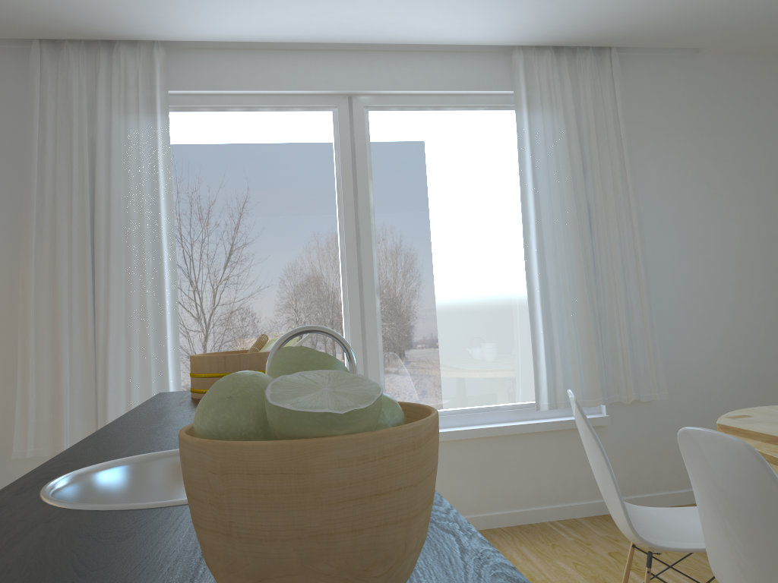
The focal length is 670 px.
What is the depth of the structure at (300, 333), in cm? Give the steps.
Edges: (265, 365), (357, 365)
Real size ≈ 14.5 cm
Apparent size = 357 - 265 = 92 px
Distance = focal length · real size / apparent size = 670 · 14.5 / 92 = 105.6 cm
